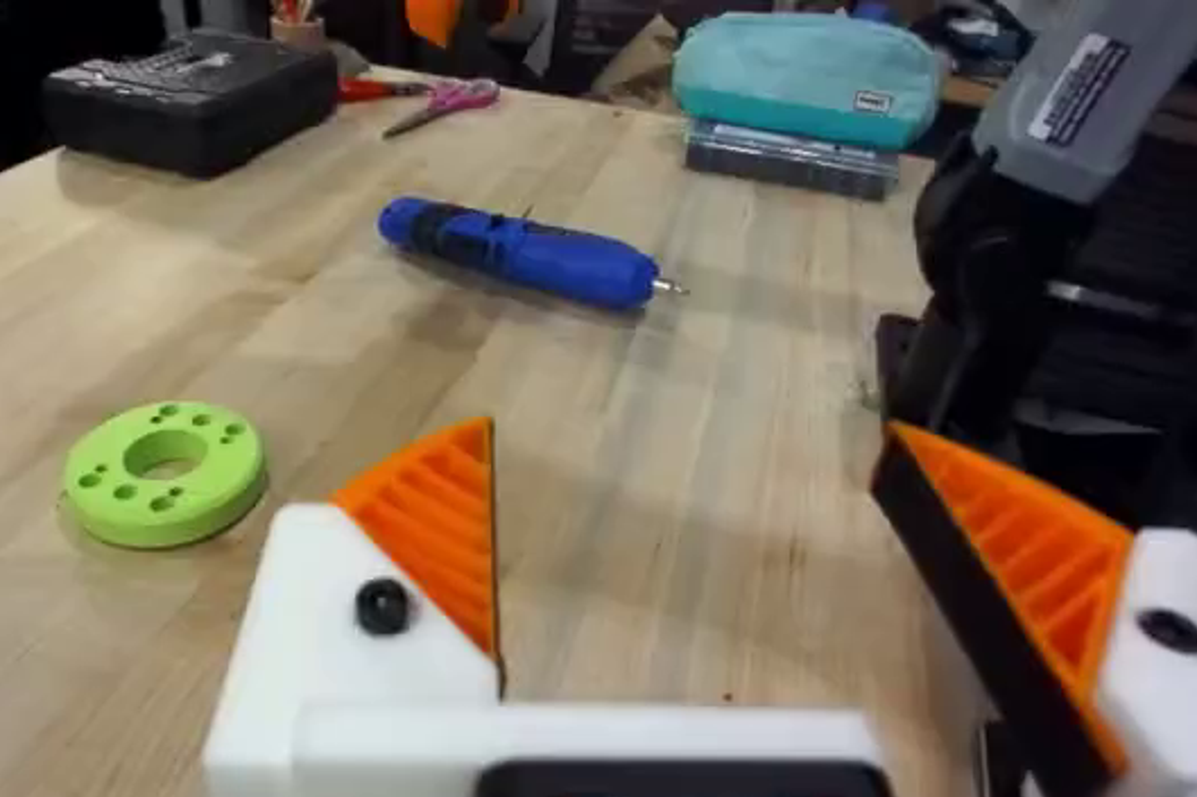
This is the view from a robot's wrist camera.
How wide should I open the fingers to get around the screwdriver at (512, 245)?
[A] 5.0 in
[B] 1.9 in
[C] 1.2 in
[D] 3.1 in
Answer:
B
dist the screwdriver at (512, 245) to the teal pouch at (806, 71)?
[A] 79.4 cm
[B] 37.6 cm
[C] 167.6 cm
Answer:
B
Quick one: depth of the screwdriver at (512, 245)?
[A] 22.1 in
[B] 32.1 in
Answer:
A
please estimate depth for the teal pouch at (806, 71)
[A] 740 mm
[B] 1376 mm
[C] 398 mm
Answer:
A
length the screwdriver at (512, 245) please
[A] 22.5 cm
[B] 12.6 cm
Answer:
A
